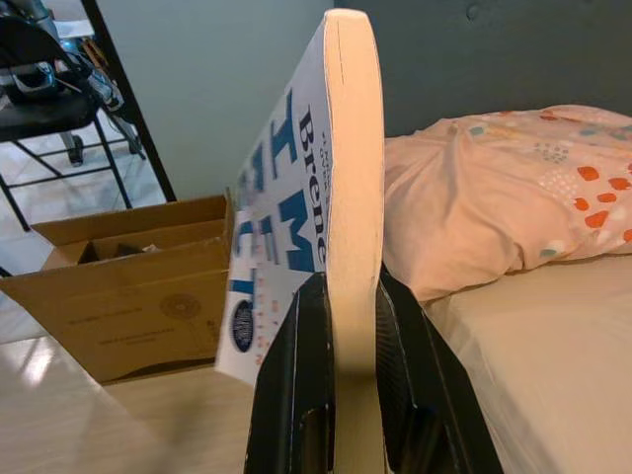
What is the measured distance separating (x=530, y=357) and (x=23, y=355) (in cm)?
124.8

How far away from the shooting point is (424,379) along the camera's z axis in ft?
0.229

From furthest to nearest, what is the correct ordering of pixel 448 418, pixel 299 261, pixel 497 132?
pixel 497 132
pixel 299 261
pixel 448 418

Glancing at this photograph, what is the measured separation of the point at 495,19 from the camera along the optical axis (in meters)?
0.693

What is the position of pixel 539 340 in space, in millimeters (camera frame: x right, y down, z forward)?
(287, 138, 523)

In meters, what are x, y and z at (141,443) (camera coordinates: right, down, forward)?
(-0.385, 0.463, 0.888)

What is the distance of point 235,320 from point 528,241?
1.585 feet

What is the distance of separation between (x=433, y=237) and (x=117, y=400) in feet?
2.811

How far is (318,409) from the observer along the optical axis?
0.065 m

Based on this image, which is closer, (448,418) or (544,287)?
(448,418)

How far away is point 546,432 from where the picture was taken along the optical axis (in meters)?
0.435

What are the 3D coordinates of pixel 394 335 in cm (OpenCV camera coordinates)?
(1.5, 2.0, 7.9)

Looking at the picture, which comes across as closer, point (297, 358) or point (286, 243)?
point (297, 358)

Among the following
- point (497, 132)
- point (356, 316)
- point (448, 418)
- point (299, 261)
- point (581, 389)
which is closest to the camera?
point (448, 418)

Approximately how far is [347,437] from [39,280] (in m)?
0.876

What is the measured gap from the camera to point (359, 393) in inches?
3.44

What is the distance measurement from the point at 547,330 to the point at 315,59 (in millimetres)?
548

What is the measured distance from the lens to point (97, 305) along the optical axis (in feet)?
2.708

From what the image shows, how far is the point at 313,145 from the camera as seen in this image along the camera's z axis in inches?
4.70

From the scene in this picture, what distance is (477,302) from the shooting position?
0.590m

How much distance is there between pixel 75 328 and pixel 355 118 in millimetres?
941

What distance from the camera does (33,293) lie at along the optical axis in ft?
2.596

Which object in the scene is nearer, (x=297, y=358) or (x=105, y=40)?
(x=297, y=358)
